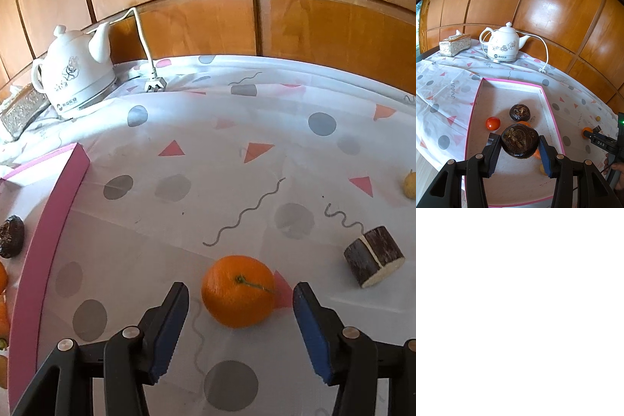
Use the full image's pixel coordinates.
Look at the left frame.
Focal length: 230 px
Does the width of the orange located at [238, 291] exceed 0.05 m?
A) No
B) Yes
A) No
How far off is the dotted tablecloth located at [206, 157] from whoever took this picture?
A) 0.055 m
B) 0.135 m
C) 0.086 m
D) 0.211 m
D) 0.211 m
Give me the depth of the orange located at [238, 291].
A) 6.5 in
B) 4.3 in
B) 4.3 in
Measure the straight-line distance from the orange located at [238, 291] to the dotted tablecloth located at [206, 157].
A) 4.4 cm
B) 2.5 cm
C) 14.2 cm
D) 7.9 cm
C) 14.2 cm
